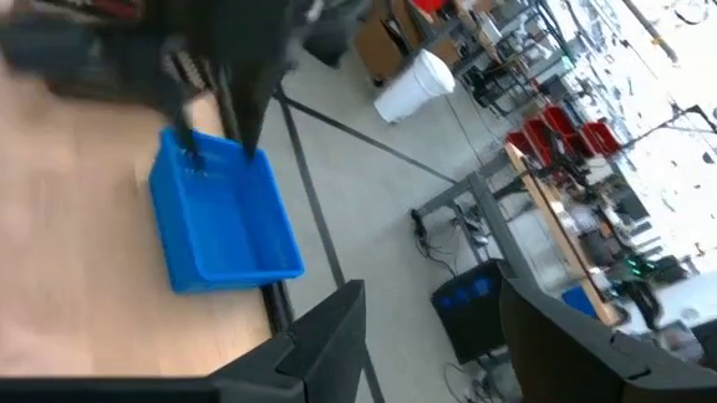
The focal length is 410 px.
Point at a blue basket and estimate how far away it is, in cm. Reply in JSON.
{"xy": [230, 248], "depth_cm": 41.3}
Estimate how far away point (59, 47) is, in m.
0.19
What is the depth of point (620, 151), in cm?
380.8
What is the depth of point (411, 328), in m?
2.18
